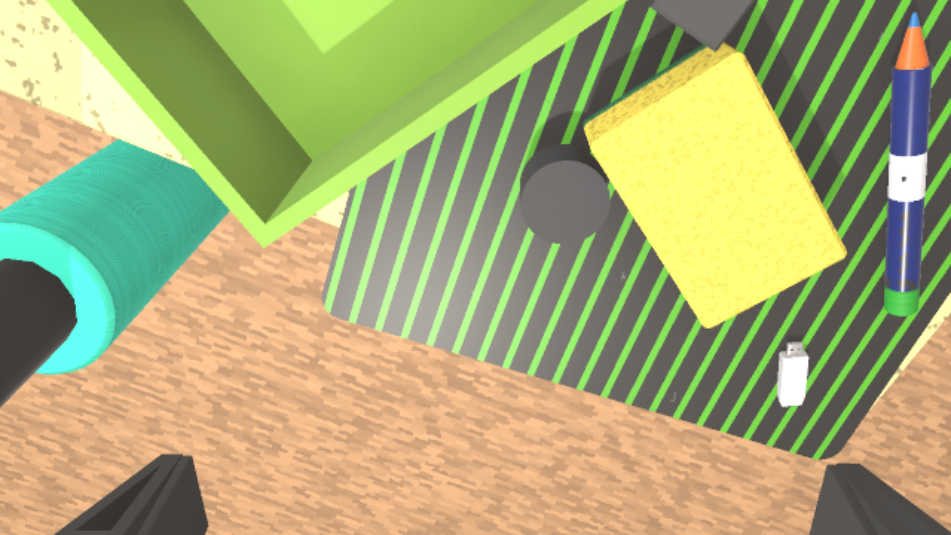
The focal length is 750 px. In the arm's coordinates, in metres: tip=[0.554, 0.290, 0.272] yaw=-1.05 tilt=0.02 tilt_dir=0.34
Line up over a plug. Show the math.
Plug: at (792, 375)
Spot straight below the gripper: (503, 102)
Gap right in the picture ≈ 0.158 m
Gap up in the picture ≈ -0.147 m
Picture right, in the arm's axes = (cos(yaw), sin(yaw)) = (cos(-1.05), sin(-1.05)) = (0.498, -0.867)
Picture up, in the arm's axes = (-sin(yaw), cos(yaw)) = (0.867, 0.498)
Move = gap right * picture right + gap up * picture up = 0.158 * (0.498, -0.867) + (-0.147) * (0.867, 0.498) = (-0.049, -0.210) m
Target = tip + move = (0.554, 0.290) + (-0.049, -0.210) = (0.505, 0.080) m
Length of the move = sqrt((-0.049)^2 + (-0.210)^2) = 0.216 m
Lined up before the move (within 0.02 m)? 0.216 >= 0.02, so no
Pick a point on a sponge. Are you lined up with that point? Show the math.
Sponge: at (715, 183)
Spot straight below the gripper: (503, 102)
Gap right in the picture ≈ 0.093 m
Gap up in the picture ≈ -0.026 m
Picture right, in the arm's axes = (cos(yaw), sin(yaw)) = (cos(-1.05), sin(-1.05)) = (0.498, -0.867)
Picture up, in the arm's axes = (-sin(yaw), cos(yaw)) = (0.867, 0.498)
Move = gap right * picture right + gap up * picture up = 0.093 * (0.498, -0.867) + (-0.026) * (0.867, 0.498) = (0.024, -0.094) m
Target = tip + move = (0.554, 0.290) + (0.024, -0.094) = (0.578, 0.196) m
Length of the move = sqrt(0.024^2 + (-0.094)^2) = 0.097 m
Lined up (within 0.02 m)? 0.097 >= 0.02, so no
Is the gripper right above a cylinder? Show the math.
Cylinder: at (563, 193)
Spot straight below the gripper: (503, 102)
Gap right in the picture ≈ 0.029 m
Gap up in the picture ≈ -0.036 m
Picture right, in the arm's axes = (cos(yaw), sin(yaw)) = (cos(-1.05), sin(-1.05)) = (0.498, -0.867)
Picture up, in the arm's axes = (-sin(yaw), cos(yaw)) = (0.867, 0.498)
Move = gap right * picture right + gap up * picture up = 0.029 * (0.498, -0.867) + (-0.036) * (0.867, 0.498) = (-0.017, -0.043) m
Target = tip + move = (0.554, 0.290) + (-0.017, -0.043) = (0.537, 0.247) m
Length of the move = sqrt((-0.017)^2 + (-0.043)^2) = 0.046 m
Lined up (within 0.02 m)? 0.046 >= 0.02, so no
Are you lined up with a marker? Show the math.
Marker: at (907, 173)
Spot straight below the gripper: (503, 102)
Gap right in the picture ≈ 0.188 m
Gap up in the picture ≈ -0.030 m
Picture right, in the arm's axes = (cos(yaw), sin(yaw)) = (cos(-1.05), sin(-1.05)) = (0.498, -0.867)
Picture up, in the arm's axes = (-sin(yaw), cos(yaw)) = (0.867, 0.498)
Move = gap right * picture right + gap up * picture up = 0.188 * (0.498, -0.867) + (-0.030) * (0.867, 0.498) = (0.068, -0.178) m
Target = tip + move = (0.554, 0.290) + (0.068, -0.178) = (0.622, 0.112) m
Length of the move = sqrt(0.068^2 + (-0.178)^2) = 0.191 m
Lined up (within 0.02 m)? 0.191 >= 0.02, so no
